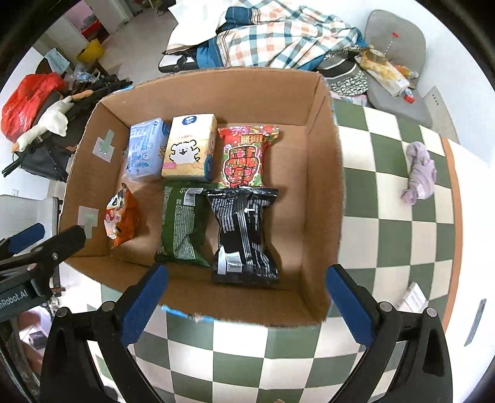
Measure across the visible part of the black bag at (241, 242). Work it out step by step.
Physical size: about 12.2 cm
Edge pixels: (241, 185), (242, 285)
Size in pixels = sqrt((242 - 241)^2 + (285 - 185)^2) = 100 px
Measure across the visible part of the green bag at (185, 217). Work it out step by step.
Physical size: about 10.5 cm
Edge pixels: (182, 263), (189, 180)
Size in pixels = sqrt((189 - 182)^2 + (263 - 180)^2) = 83 px
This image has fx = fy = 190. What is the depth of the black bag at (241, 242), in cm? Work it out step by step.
Depth = focal length * physical size / size in pixels = 190 * 12.2 / 100 = 23.2 cm
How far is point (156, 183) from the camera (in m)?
0.274
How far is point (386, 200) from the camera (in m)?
0.242
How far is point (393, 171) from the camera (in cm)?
24.7
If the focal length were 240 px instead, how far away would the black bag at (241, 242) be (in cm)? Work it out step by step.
Depth = focal length * physical size / size in pixels = 240 * 12.2 / 100 = 29.3 cm
